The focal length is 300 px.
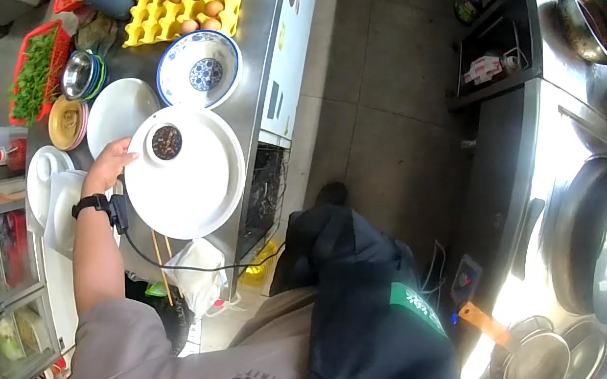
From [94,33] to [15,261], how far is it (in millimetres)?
1397

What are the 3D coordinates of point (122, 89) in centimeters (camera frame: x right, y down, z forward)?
(-42.4, -25.5, 60.0)

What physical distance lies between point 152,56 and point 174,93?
179 mm

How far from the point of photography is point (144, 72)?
62.4 centimetres

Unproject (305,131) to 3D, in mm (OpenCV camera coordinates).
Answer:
(10, -273, 1406)

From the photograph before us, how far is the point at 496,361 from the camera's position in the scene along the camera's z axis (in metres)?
0.662

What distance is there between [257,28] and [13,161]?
2.018 metres

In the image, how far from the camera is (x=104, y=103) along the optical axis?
1.984 feet

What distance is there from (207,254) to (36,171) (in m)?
0.632

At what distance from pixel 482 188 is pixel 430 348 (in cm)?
77.6

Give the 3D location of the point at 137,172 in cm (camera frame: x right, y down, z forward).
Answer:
(-32.1, -4.1, 52.2)

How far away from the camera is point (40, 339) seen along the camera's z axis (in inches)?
46.66

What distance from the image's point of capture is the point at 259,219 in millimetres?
1236

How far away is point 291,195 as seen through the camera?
4.658ft

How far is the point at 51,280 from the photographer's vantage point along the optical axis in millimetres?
1245

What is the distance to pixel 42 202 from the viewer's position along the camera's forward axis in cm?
63.5

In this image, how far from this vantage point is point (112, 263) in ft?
1.154
